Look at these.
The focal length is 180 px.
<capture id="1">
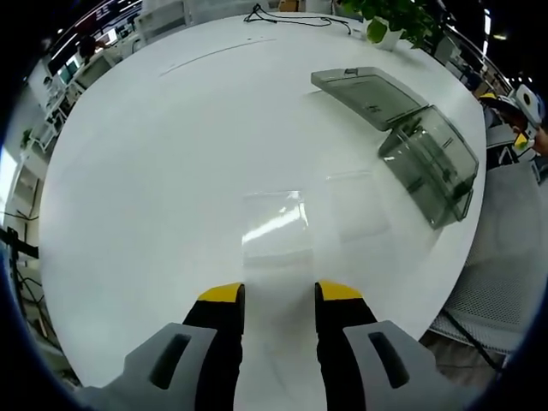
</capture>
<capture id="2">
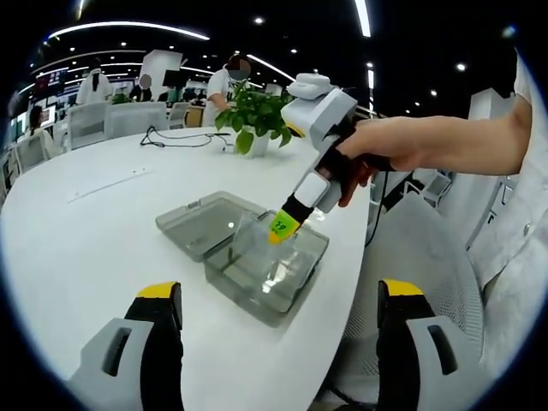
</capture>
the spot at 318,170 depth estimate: 16.1 cm
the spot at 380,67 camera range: 282.2 cm
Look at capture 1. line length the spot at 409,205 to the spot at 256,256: 15.8 cm
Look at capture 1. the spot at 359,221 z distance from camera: 14.1 cm
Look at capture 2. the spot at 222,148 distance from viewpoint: 74.7 cm
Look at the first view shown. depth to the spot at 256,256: 12.8 cm
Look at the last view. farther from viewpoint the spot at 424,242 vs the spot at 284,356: the spot at 424,242
